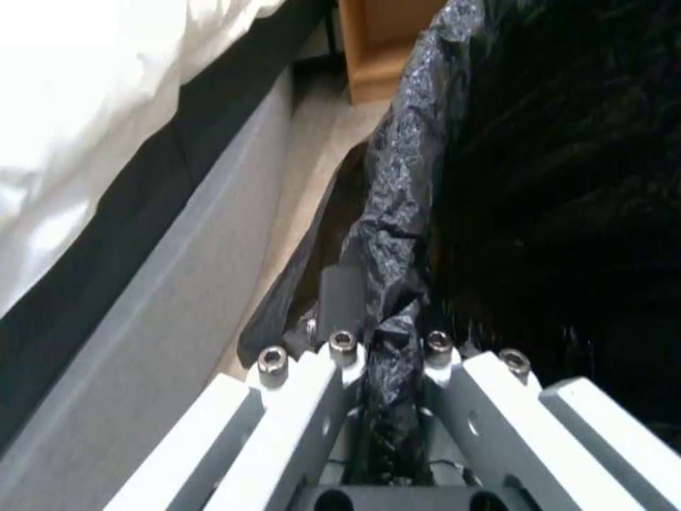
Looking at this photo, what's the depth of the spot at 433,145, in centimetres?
approximately 11.8 cm

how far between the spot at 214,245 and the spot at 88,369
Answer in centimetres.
approximately 21.0 cm

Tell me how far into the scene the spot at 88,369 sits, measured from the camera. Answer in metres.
approximately 0.332 m

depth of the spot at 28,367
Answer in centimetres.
approximately 28.8 cm

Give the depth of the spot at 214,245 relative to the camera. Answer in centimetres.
approximately 51.1 cm

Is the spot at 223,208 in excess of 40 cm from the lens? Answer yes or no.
yes

